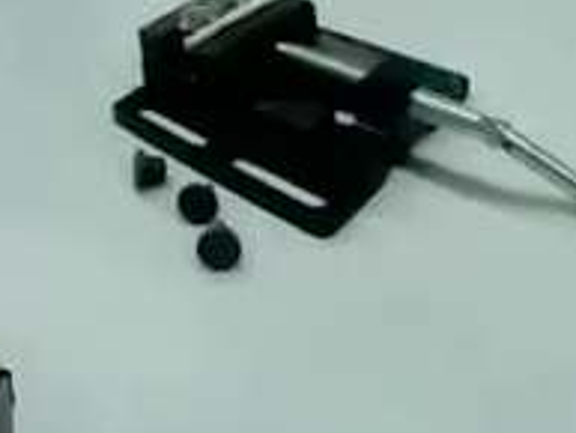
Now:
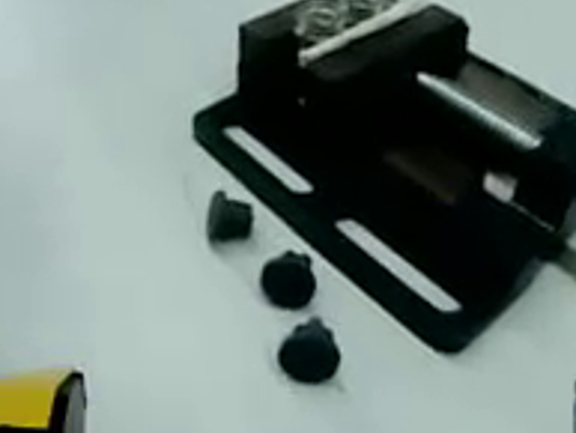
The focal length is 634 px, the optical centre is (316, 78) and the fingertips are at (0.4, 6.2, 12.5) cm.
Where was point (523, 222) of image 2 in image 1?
[367, 136]
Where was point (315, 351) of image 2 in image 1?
[222, 248]
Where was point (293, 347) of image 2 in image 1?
[205, 247]
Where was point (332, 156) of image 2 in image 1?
[219, 114]
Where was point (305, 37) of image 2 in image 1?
[187, 29]
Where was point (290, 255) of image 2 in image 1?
[196, 185]
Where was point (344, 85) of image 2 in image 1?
[221, 58]
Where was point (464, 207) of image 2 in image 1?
[318, 131]
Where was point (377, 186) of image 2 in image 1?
[257, 131]
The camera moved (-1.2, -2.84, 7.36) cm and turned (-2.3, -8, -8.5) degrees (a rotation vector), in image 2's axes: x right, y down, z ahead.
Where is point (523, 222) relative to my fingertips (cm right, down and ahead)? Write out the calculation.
Same point in image 1: (367, 136)
Lens distortion: too large to triangulate
Depth ≈ 19.7 cm
Right of the camera ≈ 6.8 cm
Down from the camera ≈ 4.7 cm
From the fingertips = (right, down, depth) - fingertips = (6.8, 4.7, 19.7) - (0.4, 6.2, 12.5) = (6.4, -1.5, 7.2) cm
Between the fingers? no
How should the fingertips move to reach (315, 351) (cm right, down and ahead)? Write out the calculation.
Same point in image 1: (222, 248)
Lens distortion: too large to triangulate
Depth ≈ 17.3 cm
Right of the camera ≈ 0.0 cm
Down from the camera ≈ 7.9 cm
From the fingertips = (right, down, depth) - fingertips = (0.0, 7.9, 17.3) - (0.4, 6.2, 12.5) = (-0.4, 1.7, 4.8) cm
Between the fingers? no
